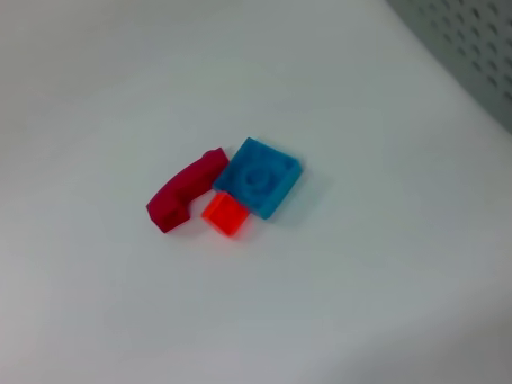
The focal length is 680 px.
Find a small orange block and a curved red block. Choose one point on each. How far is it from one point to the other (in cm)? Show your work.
Small orange block: pixel (226, 215), depth: about 32.7 cm
Curved red block: pixel (169, 205), depth: about 33.5 cm
Gap across the image: about 2.9 cm
Depth gap = 33.5 - 32.7 = 0.8 cm
Straight-line distance = sqrt(gap across the image^2 + depth gap^2) = sqrt(2.9^2 + 0.8^2) = 3.0 cm
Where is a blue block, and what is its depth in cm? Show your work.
Location: (261, 173)
Opposite edges: (241, 203), (276, 150)
Size in pixels = sqrt((276 - 241)^2 + (203 - 150)^2) = 64 px
Physical size: about 3.2 cm
Distance from the camera = focal length * physical size / size in pixels = 680 * 3.2 / 64 = 34.0 cm
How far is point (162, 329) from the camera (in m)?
0.321
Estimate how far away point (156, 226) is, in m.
0.350
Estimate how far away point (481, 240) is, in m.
0.290
